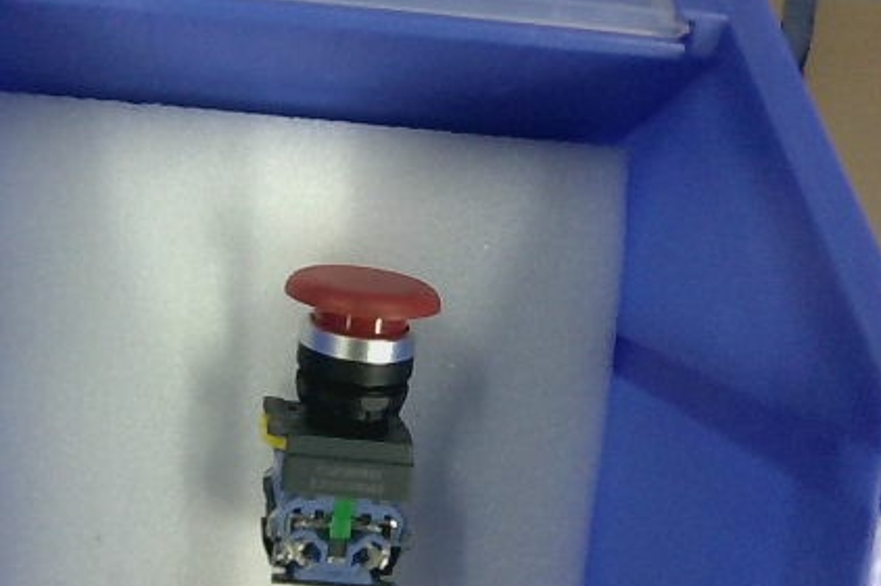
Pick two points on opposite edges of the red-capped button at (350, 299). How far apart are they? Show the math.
Real span ≈ 3.6 cm
Edge pixels: (286, 291), (437, 312)
Span in the image = √((437 − 286)² + (312 − 291)²) = 152 px
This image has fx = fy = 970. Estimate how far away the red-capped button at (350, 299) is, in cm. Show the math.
Distance = focal length × real span ÷ span in the image = 970 × 3.6 ÷ 152 = 23.0 cm
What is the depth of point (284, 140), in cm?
25.6
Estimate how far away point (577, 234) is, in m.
0.266
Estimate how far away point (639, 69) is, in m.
0.229
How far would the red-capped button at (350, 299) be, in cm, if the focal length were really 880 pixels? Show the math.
Distance = focal length × real span ÷ span in the image = 880 × 3.6 ÷ 152 = 20.8 cm
